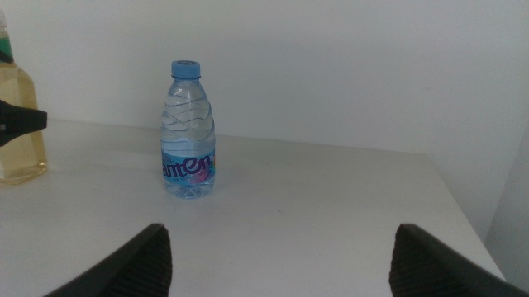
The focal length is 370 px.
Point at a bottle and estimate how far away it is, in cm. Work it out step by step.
Position in the image: (188, 124)
Edge pixels: (188, 61), (188, 198)
Apparent size = 198 − 61 = 137 px
Real size ≈ 17.1 cm
Depth = focal length × real size / apparent size = 370 × 17.1 / 137 = 46.2 cm
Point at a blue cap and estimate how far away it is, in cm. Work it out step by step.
Position in the image: (184, 68)
Edge pixels: (172, 69), (199, 69)
Apparent size = 199 − 172 = 27 px
Real size ≈ 3.1 cm
Depth = focal length × real size / apparent size = 370 × 3.1 / 27 = 42.5 cm
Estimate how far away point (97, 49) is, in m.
0.638
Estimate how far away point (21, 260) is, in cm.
36.1
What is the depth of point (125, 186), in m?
0.498
